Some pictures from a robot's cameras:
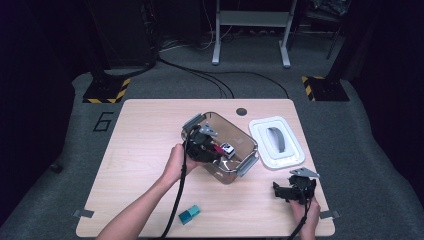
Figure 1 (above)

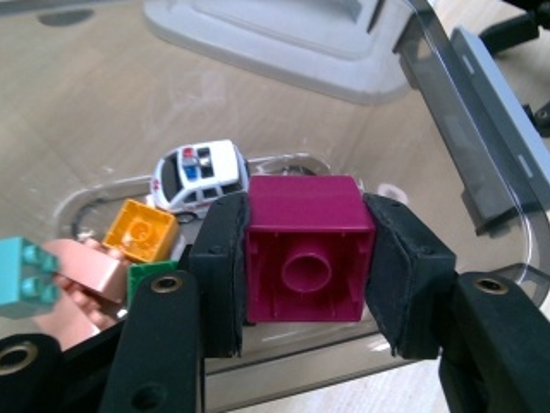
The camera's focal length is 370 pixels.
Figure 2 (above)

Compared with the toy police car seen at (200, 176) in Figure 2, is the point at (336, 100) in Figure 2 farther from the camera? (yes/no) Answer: Yes
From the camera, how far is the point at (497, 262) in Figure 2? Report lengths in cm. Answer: 13 cm
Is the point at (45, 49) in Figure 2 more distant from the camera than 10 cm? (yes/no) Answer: Yes
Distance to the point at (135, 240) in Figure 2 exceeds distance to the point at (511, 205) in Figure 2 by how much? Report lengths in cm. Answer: 9 cm
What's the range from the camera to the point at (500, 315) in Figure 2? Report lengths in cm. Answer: 6 cm
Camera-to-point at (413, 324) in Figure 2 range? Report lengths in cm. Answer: 8 cm
